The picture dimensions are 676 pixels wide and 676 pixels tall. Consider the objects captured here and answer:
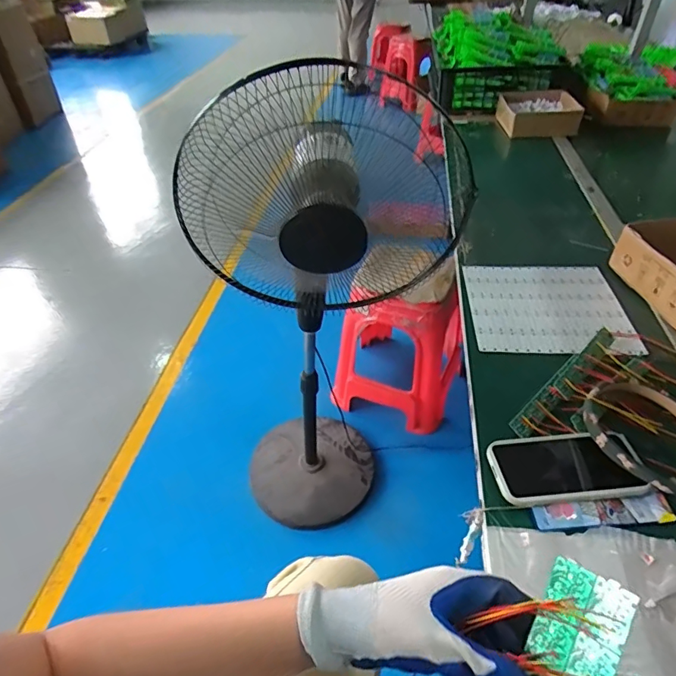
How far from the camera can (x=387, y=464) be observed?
1357mm

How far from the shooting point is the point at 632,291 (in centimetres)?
81.7

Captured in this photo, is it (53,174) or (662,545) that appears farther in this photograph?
(53,174)

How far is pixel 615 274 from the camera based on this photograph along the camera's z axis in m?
0.834

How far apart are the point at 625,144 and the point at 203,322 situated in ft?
5.053

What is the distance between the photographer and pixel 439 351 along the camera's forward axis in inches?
53.04

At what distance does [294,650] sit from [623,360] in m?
0.604

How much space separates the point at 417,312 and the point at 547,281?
1.425ft

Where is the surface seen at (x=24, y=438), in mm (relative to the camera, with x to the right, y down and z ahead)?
(-1002, 320, 1507)

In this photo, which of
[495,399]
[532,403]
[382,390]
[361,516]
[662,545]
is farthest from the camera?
[382,390]

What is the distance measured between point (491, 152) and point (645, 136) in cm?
48.4

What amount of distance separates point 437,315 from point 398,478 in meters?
0.469

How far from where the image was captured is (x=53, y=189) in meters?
2.288

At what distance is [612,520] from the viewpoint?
1.651 ft

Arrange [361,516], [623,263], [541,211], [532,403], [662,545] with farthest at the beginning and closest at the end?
[361,516]
[541,211]
[623,263]
[532,403]
[662,545]

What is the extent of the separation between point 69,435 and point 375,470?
3.402ft

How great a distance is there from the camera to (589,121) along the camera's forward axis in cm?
142.9

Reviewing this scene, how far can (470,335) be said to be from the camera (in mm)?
742

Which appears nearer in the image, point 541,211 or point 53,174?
point 541,211

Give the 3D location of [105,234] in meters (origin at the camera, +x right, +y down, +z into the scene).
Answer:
(-1.099, -0.491, 2.231)

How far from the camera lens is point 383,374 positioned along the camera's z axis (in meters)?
1.808

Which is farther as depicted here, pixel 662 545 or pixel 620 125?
pixel 620 125

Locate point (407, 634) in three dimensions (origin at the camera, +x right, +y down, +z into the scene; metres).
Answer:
(0.045, 0.189, 0.301)
